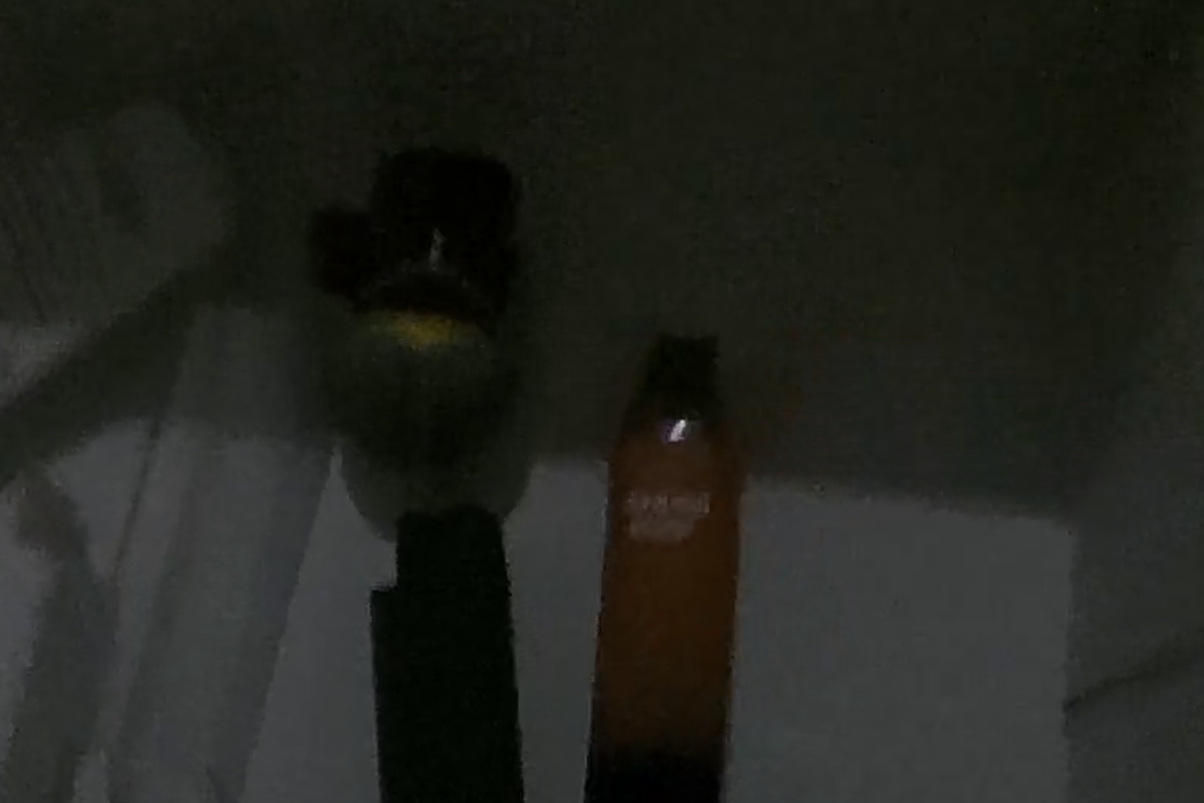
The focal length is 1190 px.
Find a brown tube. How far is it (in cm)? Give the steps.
Position in the image: (671, 503)
Opposite edges: (599, 618), (734, 629)
Size in the image = √((734 - 599)² + (629 - 618)²) = 135 px
True size ≈ 2.4 cm
Depth = focal length · true size / size in the image = 1190 · 2.4 / 135 = 21.2 cm
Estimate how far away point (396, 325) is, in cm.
22.5
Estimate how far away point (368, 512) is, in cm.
23.2
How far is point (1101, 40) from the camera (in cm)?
18.6
